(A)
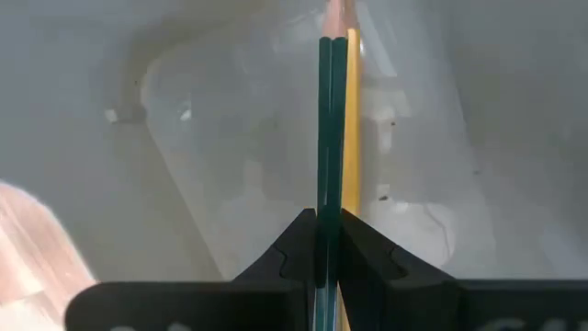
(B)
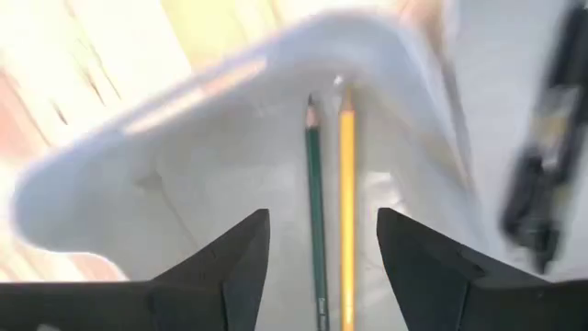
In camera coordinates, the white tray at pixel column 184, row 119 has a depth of 164 mm.
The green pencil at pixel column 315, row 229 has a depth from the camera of 176 mm.
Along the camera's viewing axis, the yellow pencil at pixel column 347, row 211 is 170 mm out.
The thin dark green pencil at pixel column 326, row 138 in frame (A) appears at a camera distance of 85 mm.
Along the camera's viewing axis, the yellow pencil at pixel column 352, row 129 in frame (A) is 123 mm out.
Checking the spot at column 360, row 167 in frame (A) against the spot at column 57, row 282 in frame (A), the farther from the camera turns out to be the spot at column 57, row 282 in frame (A).
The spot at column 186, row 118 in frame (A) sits 128 mm from the camera.
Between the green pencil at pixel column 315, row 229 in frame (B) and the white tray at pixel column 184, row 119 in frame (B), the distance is 97 mm.
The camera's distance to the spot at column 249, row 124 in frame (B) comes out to 163 mm.
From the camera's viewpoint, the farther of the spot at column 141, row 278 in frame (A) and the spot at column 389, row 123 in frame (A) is the spot at column 141, row 278 in frame (A).
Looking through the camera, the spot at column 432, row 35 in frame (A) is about 115 mm away.
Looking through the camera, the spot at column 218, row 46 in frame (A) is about 121 mm away.
